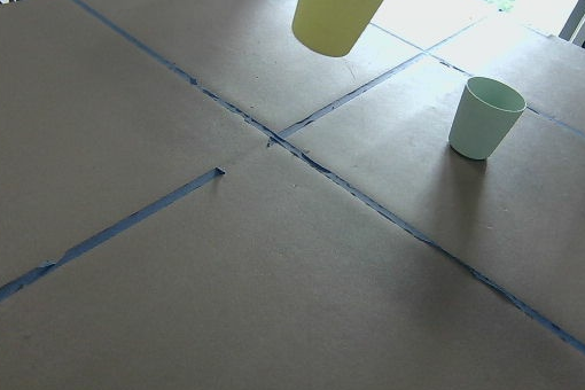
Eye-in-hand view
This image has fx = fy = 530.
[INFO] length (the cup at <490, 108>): 0.10 metres.
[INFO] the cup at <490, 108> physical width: 0.06 metres.
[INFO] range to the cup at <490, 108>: 0.62 metres.
